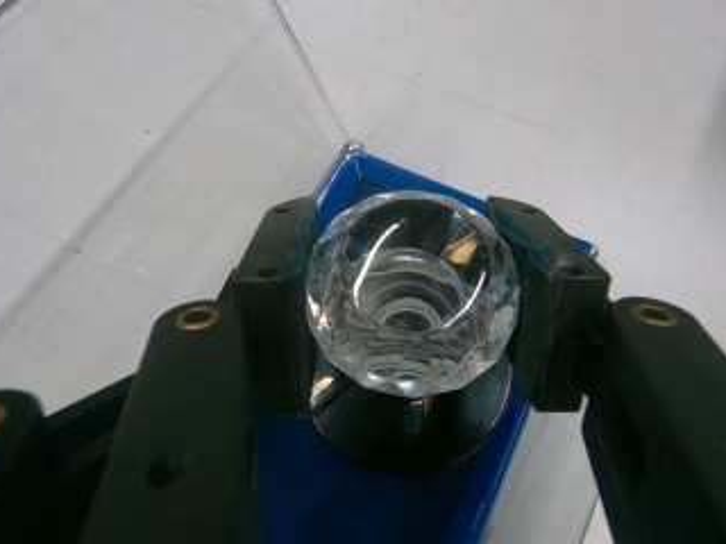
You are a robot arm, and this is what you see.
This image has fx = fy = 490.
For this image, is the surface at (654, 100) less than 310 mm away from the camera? yes
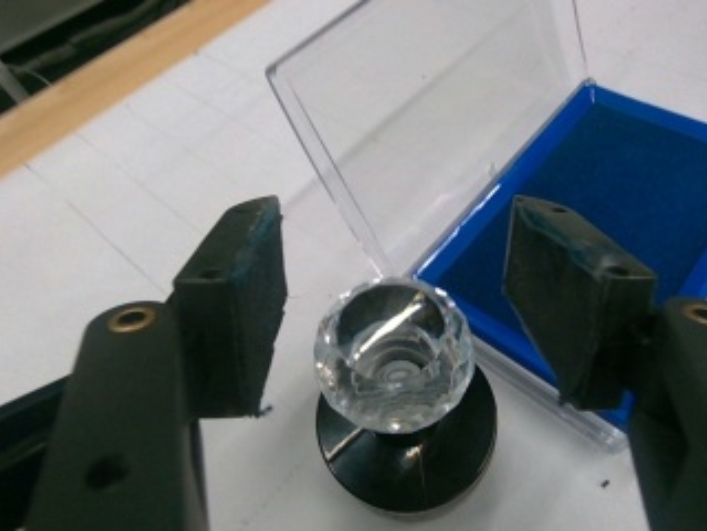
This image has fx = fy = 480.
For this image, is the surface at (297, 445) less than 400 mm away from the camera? yes
